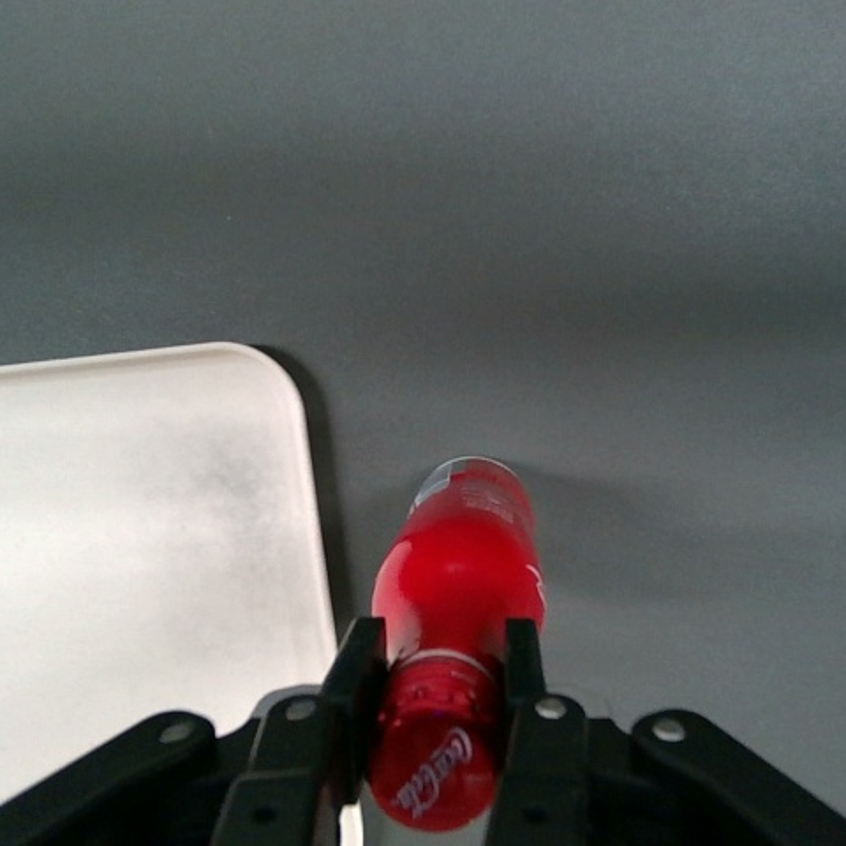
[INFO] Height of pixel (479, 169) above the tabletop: 0.0 inches
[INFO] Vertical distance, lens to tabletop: 11.7 inches
